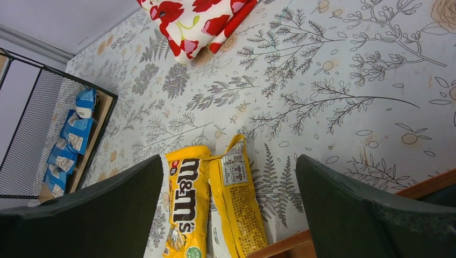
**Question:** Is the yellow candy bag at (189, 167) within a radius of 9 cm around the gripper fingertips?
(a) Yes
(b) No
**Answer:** b

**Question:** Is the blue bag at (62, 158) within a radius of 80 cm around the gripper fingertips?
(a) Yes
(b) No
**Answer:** a

